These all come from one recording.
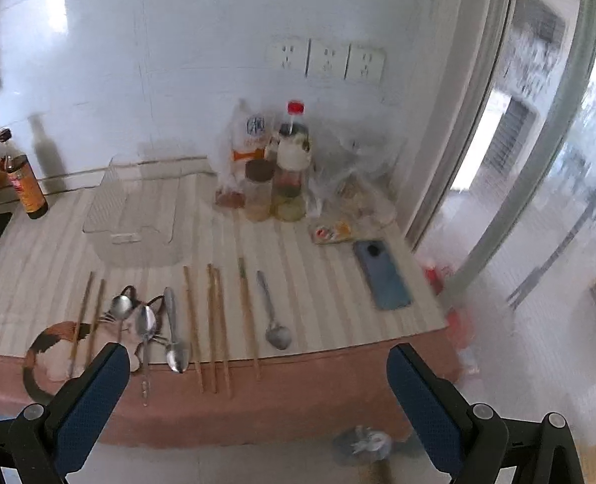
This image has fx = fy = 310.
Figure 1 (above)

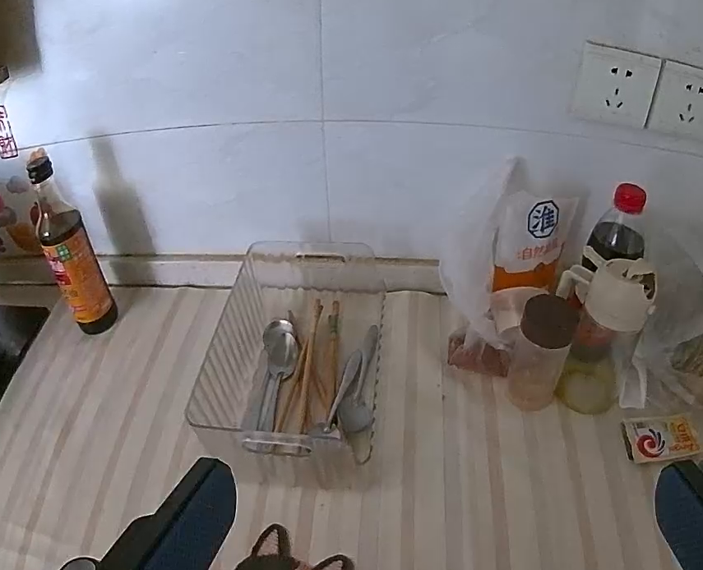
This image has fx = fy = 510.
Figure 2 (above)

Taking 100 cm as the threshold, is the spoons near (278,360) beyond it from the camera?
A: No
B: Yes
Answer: A
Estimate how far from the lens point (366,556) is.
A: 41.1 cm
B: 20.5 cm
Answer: A
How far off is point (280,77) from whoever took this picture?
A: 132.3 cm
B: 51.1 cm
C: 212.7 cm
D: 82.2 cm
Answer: B
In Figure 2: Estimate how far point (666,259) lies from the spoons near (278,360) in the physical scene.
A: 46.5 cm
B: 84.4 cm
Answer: A
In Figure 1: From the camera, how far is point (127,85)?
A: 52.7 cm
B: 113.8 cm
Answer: A
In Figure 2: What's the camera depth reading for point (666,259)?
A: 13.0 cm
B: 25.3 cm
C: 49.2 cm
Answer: C
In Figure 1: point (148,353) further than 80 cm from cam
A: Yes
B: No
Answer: B
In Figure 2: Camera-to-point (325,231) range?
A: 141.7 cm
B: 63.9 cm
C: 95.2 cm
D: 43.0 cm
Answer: B
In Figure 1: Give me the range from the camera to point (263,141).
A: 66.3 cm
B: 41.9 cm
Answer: A
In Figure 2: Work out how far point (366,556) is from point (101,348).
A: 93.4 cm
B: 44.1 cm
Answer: B
